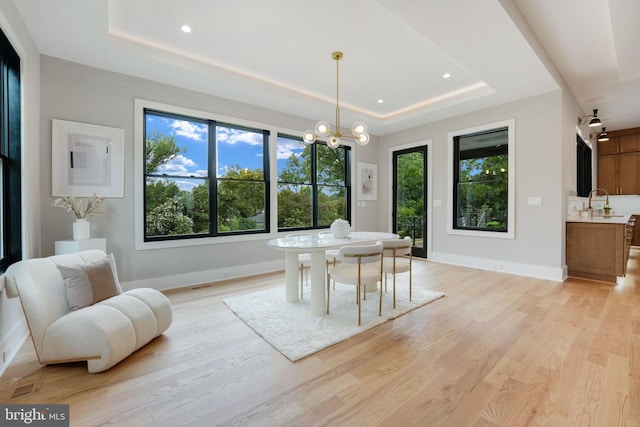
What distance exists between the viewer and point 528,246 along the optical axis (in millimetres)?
4320

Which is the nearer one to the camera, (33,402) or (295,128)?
(33,402)

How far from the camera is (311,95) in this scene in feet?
15.2

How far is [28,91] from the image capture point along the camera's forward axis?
2.62m

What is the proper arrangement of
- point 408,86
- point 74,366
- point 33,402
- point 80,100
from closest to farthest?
point 33,402
point 74,366
point 80,100
point 408,86

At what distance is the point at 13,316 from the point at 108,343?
1047 millimetres

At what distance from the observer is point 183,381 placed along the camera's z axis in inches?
71.0

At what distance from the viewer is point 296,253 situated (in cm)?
326

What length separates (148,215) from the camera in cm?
368

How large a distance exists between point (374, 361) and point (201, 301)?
7.23ft

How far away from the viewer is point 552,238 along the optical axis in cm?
408

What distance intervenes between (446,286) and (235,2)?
4088 mm

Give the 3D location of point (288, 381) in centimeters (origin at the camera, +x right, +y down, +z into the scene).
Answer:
(-21, 110, 180)

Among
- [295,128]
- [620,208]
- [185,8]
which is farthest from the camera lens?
[620,208]

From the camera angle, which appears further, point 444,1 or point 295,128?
point 295,128

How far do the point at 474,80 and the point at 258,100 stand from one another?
328cm

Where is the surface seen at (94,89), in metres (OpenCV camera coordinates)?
(-2.67, -1.47, 3.26)

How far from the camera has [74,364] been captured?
2.01 meters

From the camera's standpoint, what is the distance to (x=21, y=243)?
2463 millimetres

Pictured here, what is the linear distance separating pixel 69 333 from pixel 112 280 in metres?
0.52

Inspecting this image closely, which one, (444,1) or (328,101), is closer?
(444,1)

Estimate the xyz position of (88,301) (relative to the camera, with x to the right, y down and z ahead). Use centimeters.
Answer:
(-175, 66, 208)

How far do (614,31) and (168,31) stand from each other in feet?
14.9
